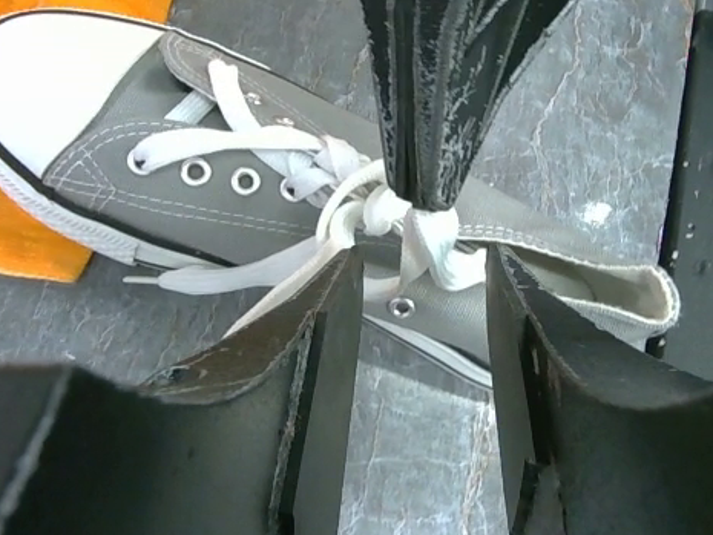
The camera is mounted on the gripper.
- Should the camera swing left or right to bring the shoe toward the centre of the view?
A: left
B: right
- A
- To tow the white toe cap at pixel (x=42, y=69) closer to the centre of the photo, which side of it should the rope be tied to, right or left?
A: right
B: left
- A
